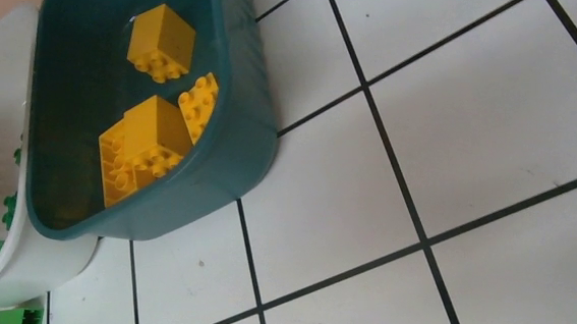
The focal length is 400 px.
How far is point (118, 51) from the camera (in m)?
0.349
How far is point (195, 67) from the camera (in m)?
0.304
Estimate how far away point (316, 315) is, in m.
0.211
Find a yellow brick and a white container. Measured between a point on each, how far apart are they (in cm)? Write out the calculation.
Yellow brick: at (161, 44), depth ≈ 28.5 cm
White container: at (37, 264), depth ≈ 27.2 cm
Offset in the image plane ≈ 17.5 cm
Depth offset = 28.5 − 27.2 = 1.3 cm
Straight-line distance = √(offset in the image plane² + depth offset²) = √(17.5² + 1.3²) = 17.5 cm
